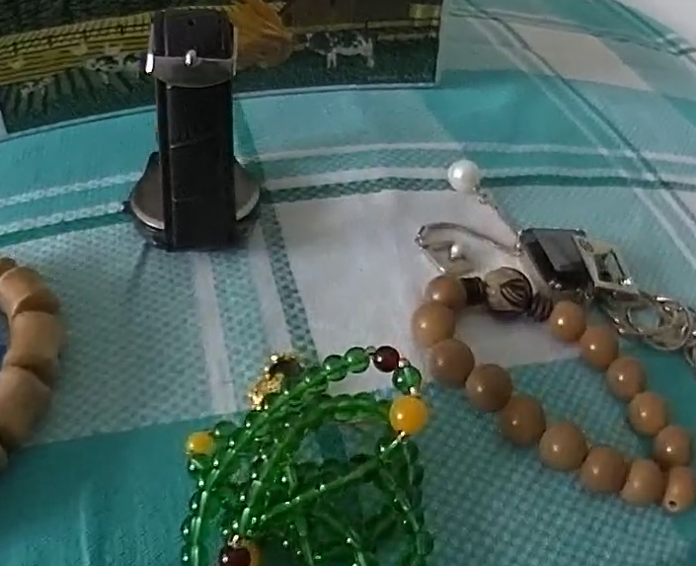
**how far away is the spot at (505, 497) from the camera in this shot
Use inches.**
5.0

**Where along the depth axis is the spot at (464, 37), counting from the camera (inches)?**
13.0

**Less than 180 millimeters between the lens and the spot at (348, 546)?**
Yes.

